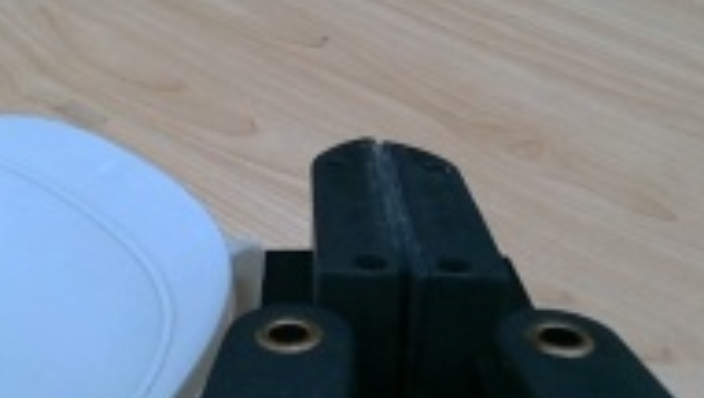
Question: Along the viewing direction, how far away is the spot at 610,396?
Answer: 6.5 centimeters from the camera.

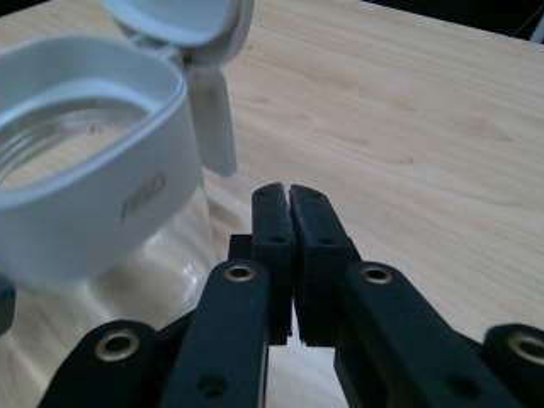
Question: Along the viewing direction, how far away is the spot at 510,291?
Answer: 18.2 centimeters from the camera.

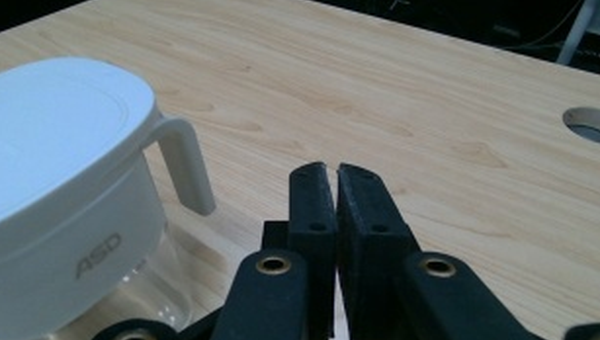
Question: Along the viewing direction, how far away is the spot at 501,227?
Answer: 24.6 centimeters from the camera.

